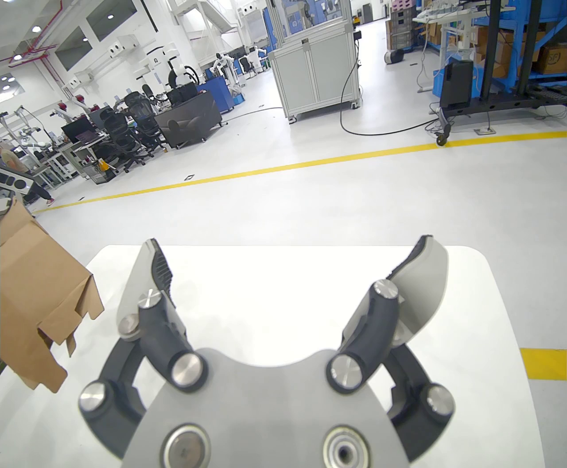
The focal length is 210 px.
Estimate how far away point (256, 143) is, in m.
2.708
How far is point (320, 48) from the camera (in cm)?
199.5
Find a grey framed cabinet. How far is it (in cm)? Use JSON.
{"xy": [310, 75], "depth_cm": 217.7}
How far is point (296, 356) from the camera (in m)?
0.296
